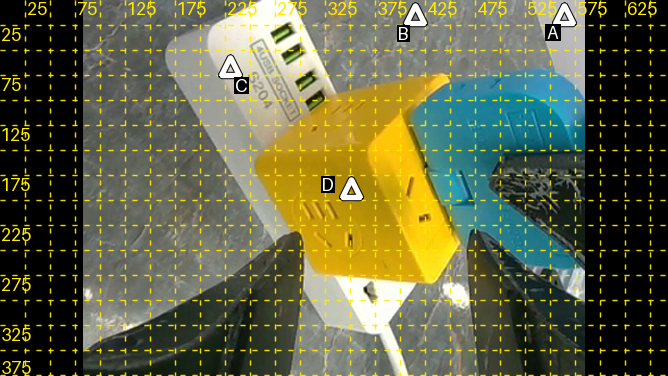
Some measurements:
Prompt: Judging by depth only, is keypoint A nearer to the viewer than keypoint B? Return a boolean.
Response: false

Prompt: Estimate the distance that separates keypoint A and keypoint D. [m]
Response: 0.423 m

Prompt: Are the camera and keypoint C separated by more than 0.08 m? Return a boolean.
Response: true

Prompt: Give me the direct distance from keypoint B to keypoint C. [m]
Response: 0.171 m

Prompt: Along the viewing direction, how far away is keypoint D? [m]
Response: 0.173 m

